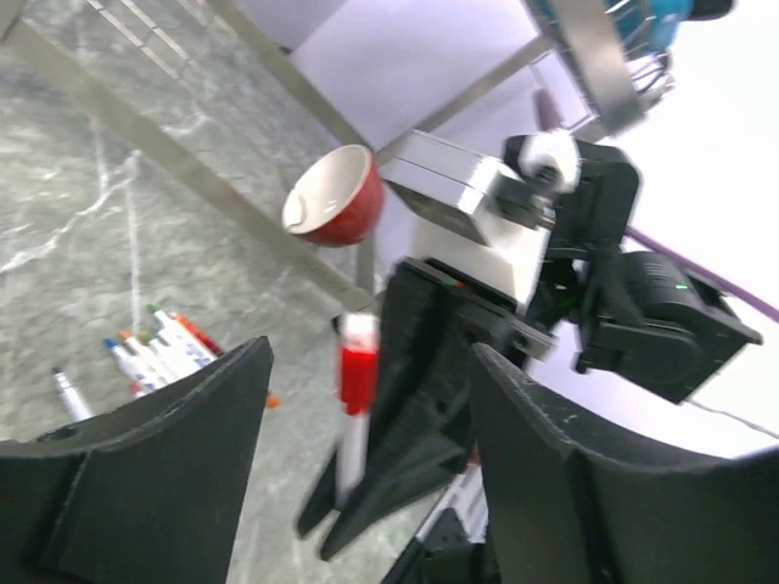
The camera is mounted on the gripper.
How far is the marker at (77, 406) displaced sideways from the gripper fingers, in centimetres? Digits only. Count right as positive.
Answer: -18.7
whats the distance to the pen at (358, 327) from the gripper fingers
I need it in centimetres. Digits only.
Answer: 1.0
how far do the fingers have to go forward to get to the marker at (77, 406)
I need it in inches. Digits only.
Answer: 1.9
